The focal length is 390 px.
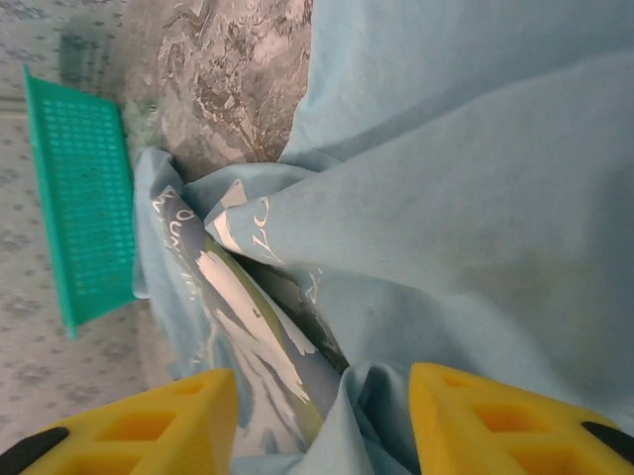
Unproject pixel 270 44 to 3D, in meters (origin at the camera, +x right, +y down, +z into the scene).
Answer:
(-0.027, -0.112, 0.221)

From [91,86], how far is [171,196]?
0.537 m

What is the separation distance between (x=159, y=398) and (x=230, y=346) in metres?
0.217

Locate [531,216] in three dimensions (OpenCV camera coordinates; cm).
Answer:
(4.8, -0.5, 8.7)

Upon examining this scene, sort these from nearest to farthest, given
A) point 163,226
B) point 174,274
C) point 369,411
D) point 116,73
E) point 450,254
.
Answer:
point 450,254
point 369,411
point 163,226
point 174,274
point 116,73

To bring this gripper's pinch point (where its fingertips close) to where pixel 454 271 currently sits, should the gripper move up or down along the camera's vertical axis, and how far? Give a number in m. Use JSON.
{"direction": "up", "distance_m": 0.026}

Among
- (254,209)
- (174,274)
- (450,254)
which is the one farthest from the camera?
(174,274)

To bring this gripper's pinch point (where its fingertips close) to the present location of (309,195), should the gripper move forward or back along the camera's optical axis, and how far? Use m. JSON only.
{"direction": "forward", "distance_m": 0.060}

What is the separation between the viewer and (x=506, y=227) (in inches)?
3.58

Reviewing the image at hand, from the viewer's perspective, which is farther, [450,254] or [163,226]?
[163,226]

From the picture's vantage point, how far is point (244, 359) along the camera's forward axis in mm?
265

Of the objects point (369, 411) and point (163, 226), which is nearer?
point (369, 411)

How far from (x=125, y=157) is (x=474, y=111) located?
54.2cm

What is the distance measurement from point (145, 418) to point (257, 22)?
226 millimetres

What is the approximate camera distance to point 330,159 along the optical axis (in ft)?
0.592

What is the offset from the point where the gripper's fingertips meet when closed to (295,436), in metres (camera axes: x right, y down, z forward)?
(-0.015, 0.086, 0.142)

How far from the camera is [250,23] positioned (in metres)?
0.236

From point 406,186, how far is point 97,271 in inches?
18.94

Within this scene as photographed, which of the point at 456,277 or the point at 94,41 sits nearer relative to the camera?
the point at 456,277

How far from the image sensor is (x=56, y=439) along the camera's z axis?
2.45 inches

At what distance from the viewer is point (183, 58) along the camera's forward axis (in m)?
0.332

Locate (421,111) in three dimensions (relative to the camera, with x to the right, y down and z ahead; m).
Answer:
(0.039, -0.048, 0.144)

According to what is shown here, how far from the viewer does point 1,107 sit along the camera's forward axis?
2.161 ft

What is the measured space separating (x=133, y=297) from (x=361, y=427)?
0.464 meters

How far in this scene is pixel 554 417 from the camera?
0.213ft

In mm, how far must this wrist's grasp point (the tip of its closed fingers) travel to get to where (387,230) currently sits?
50

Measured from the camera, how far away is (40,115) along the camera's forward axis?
467 millimetres
